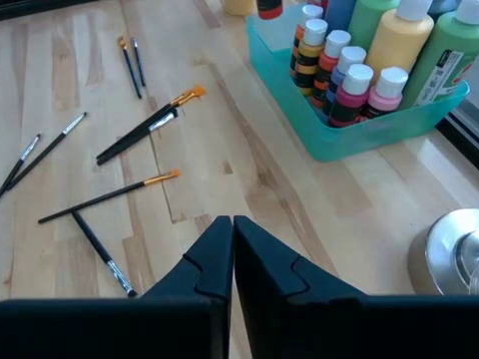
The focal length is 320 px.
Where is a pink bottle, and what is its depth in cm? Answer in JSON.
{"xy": [352, 94], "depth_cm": 34.7}
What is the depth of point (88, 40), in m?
0.586
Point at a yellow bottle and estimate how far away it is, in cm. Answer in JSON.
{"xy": [405, 25], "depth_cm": 31.6}
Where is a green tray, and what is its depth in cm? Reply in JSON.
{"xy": [330, 143], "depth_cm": 35.9}
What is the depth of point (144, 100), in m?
0.481
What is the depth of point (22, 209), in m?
0.381
